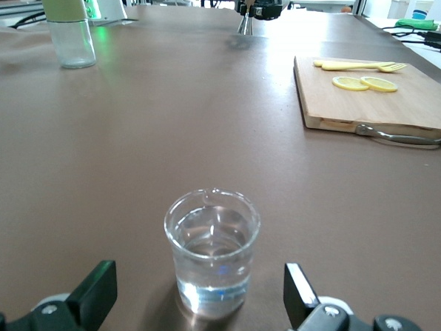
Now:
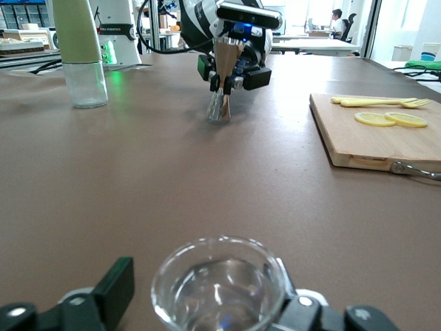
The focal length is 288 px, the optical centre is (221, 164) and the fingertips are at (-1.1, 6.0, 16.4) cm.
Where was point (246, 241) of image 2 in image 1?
[233, 194]
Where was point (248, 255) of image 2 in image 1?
[233, 204]
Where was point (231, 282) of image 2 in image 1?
[220, 222]
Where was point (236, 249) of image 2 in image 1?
[224, 199]
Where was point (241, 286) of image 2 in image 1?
[228, 225]
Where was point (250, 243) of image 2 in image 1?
[236, 195]
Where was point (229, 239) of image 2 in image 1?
[220, 191]
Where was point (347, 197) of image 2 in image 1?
[314, 156]
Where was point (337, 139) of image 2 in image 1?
[312, 103]
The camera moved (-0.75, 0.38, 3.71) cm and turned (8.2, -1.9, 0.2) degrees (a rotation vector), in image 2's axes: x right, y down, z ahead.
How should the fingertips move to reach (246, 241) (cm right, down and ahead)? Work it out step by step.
Same point in image 1: (233, 194)
Lens distortion: small
Corrected for the turn = (233, 194) rotated by (-8.2, 1.9, -0.2) degrees = (243, 237)
Shift in y = 237 − 241 = -4 px, too small to triangulate
Depth by eye ≈ 19.7 cm
Right of the camera = (x − centre x) × depth / focal length = (246 − 221) × 19.7 / 288 = 1.7 cm
Down from the camera = (y − centre y) × depth / focal length = (241 − 164) × 19.7 / 288 = 5.3 cm
Offset = (right, down, depth) − fingertips = (1.7, 5.3, 19.7) − (-1.1, 6.0, 16.4) = (2.8, -0.7, 3.3) cm
Between the fingers? no
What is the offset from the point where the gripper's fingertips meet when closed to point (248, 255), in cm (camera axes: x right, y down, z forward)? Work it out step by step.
Same point in image 1: (233, 204)
Lens distortion: small
Corrected for the turn = (233, 204) rotated by (-8.2, 1.9, -0.2) degrees = (243, 247)
Shift in y = 247 − 255 = -8 px, too small to triangulate
Depth by eye ≈ 16.0 cm
Right of the camera = (x − centre x) × depth / focal length = (248 − 221) × 16.0 / 288 = 1.5 cm
Down from the camera = (y − centre y) × depth / focal length = (255 − 164) × 16.0 / 288 = 5.1 cm
Offset = (right, down, depth) − fingertips = (1.5, 5.1, 16.0) − (-1.1, 6.0, 16.4) = (2.6, -0.9, -0.4) cm
Between the fingers? maybe
